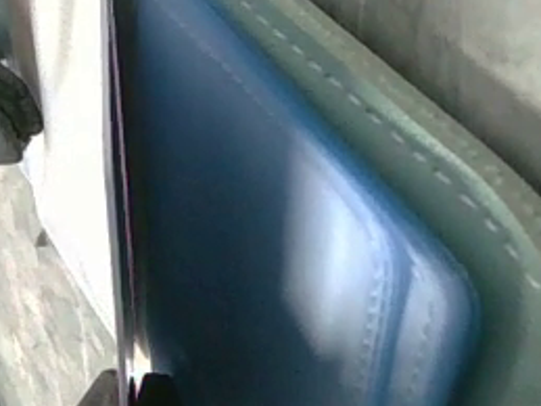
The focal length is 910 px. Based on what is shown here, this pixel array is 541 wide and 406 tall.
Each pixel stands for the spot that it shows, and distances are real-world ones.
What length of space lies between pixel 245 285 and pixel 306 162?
2.4cm

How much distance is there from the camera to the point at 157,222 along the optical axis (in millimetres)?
128

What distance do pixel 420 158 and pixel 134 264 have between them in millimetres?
67

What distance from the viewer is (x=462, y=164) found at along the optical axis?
7.6 cm

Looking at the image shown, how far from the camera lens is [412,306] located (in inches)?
3.13

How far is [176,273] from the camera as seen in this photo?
12.6 centimetres

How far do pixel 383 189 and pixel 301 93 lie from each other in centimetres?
1.5

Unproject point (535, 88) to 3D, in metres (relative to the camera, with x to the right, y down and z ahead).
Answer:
(0.019, -0.008, 0.071)

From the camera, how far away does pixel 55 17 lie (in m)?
0.148

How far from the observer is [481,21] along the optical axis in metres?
0.074

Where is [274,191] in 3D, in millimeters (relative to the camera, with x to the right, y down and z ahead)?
(0, -1, 97)

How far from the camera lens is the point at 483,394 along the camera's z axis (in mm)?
79

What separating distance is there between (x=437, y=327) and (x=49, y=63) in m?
0.101

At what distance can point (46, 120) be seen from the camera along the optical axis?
0.546ft

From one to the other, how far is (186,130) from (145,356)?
0.044 m

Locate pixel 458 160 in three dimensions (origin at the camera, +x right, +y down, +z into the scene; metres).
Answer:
(0.015, -0.003, 0.076)

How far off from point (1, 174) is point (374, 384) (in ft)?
0.752

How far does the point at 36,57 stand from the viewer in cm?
16.0

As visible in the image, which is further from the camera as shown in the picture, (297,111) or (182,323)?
(182,323)

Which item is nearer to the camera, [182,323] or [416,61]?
[416,61]
